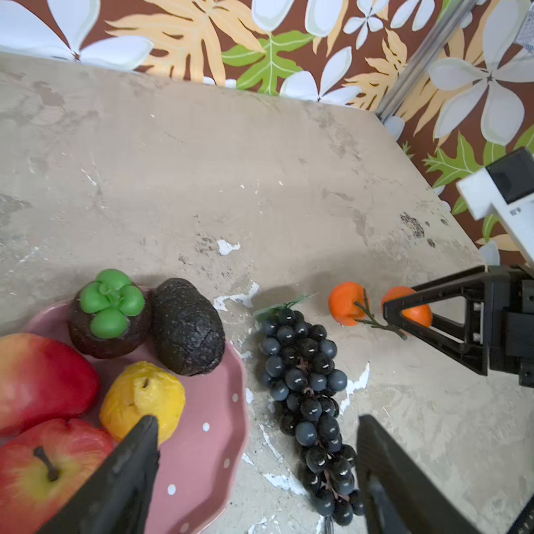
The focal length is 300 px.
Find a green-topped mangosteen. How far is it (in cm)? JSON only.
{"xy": [109, 310], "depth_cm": 21.3}
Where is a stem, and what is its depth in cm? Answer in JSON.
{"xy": [41, 457], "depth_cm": 15.2}
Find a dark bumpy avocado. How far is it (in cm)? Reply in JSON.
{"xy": [186, 321], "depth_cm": 23.2}
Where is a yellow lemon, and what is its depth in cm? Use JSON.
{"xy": [148, 392], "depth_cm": 19.4}
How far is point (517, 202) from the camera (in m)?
0.210
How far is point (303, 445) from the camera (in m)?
0.251
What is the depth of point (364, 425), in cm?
9.0
